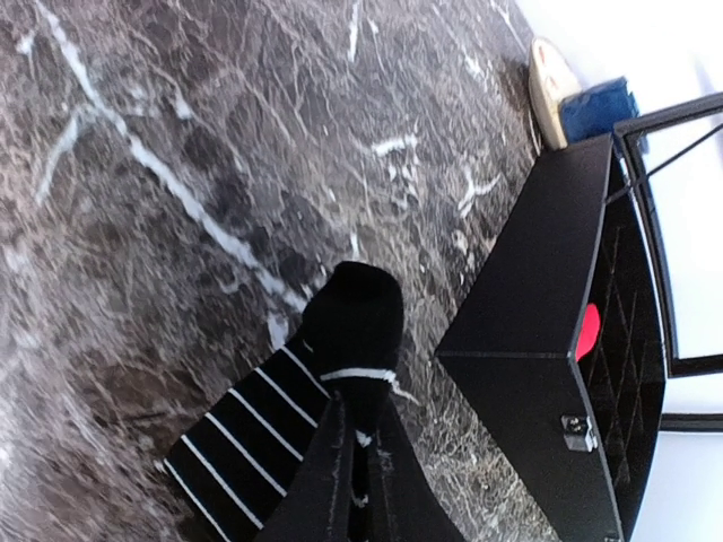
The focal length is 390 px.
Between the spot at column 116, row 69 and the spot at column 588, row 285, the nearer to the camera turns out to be the spot at column 116, row 69.
